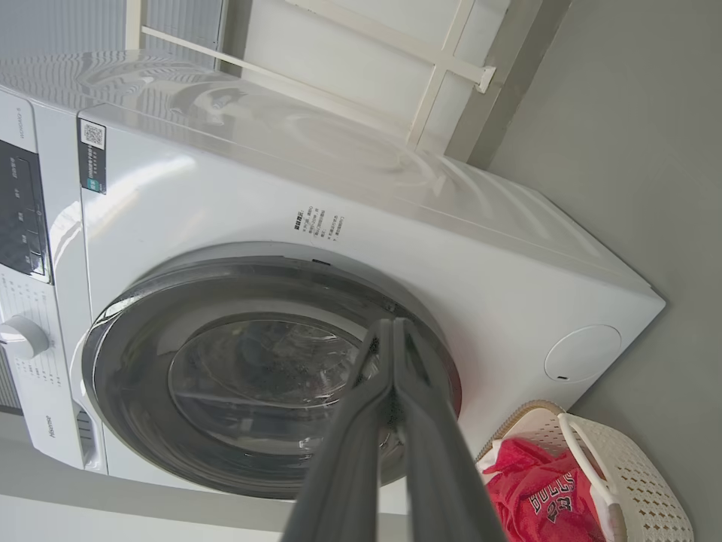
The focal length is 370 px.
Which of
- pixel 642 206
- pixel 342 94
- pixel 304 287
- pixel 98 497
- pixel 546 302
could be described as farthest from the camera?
pixel 98 497

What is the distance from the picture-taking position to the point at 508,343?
43.9cm

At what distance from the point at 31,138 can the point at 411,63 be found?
0.87 m

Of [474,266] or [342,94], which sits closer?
[474,266]

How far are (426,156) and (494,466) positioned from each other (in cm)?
47.2

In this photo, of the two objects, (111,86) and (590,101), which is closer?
(111,86)

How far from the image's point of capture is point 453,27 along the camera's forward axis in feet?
2.93

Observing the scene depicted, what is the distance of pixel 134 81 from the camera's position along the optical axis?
423 millimetres

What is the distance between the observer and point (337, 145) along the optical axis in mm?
484

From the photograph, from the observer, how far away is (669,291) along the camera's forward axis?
427 mm

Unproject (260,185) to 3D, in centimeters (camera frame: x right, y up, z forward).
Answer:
(-9.0, 7.7, 34.2)

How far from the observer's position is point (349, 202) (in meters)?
0.35

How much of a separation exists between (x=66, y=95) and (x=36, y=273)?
193 millimetres

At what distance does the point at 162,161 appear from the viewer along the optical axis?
0.33 metres

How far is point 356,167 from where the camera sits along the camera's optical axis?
0.43 m

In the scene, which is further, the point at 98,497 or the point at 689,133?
the point at 98,497

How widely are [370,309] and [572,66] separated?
2.418ft

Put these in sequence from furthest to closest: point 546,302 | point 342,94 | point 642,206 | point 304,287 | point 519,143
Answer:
point 342,94 → point 519,143 → point 642,206 → point 546,302 → point 304,287

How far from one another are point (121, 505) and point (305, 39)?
1671 millimetres

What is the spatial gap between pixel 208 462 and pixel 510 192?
62.5 cm

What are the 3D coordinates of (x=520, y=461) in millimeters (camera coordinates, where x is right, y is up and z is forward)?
(209, -249, 462)

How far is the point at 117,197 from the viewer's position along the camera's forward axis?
0.35 m

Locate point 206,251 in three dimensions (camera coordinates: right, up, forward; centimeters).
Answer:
(-14.9, 1.8, 36.7)
